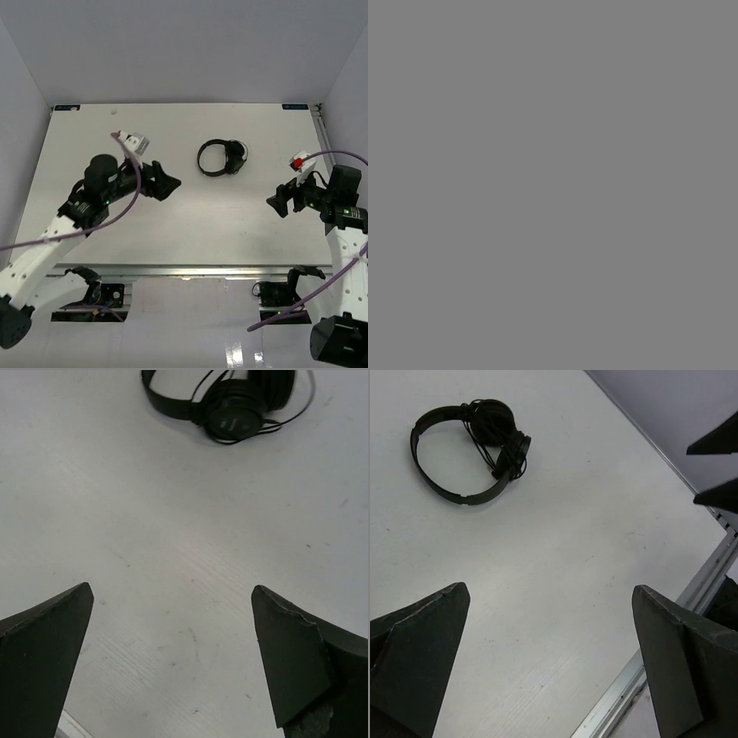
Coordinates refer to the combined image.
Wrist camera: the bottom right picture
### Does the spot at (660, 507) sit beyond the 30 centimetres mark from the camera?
Yes.

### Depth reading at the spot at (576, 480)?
Roughly 55.1 centimetres.

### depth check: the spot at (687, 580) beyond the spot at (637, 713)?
Yes.

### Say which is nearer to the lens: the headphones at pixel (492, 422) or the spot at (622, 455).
The headphones at pixel (492, 422).

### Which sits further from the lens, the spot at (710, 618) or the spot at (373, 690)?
The spot at (710, 618).

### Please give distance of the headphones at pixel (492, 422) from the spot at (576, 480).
Roughly 17.3 centimetres.

